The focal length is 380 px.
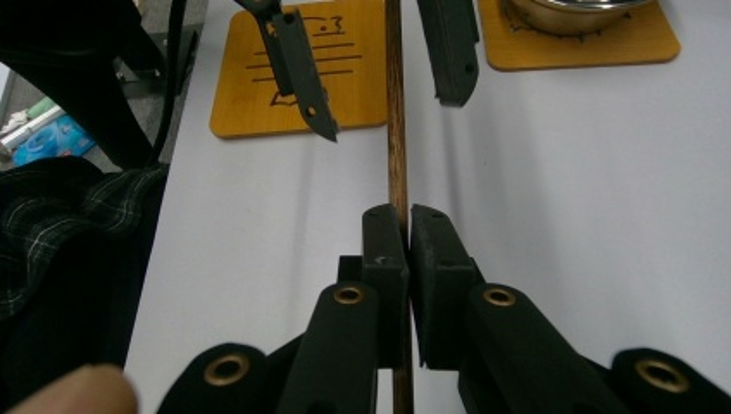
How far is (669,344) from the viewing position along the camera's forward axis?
19.9 cm

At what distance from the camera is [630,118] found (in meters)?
0.261

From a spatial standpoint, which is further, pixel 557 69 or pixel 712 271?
pixel 557 69

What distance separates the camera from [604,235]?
8.96 inches

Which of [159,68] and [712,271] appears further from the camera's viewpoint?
[159,68]

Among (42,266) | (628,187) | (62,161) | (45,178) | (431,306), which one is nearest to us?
(431,306)

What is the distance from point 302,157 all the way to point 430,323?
0.220m

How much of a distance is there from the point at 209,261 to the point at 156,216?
158mm

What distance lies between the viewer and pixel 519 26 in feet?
0.997

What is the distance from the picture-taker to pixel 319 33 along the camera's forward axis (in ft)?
1.042

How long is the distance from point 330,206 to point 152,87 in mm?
1310

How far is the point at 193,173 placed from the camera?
0.911 feet

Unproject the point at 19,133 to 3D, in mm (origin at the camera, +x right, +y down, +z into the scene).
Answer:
(-1035, -219, 1116)

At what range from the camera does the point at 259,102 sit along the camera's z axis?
0.292m

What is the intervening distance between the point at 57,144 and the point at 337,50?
46.53 inches

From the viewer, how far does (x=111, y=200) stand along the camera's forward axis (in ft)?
1.232

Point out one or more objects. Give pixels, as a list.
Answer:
- chopstick (395,130)

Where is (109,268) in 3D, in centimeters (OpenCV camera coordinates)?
(-22.5, 5.4, 32.7)
